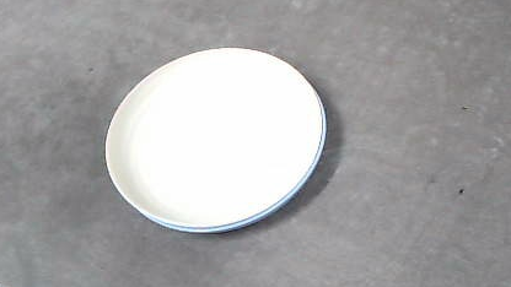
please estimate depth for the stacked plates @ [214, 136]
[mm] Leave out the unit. 534
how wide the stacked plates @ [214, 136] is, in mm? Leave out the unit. 199
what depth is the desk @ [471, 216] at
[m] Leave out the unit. 0.437
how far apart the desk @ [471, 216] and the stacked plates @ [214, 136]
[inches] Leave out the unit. 9.6
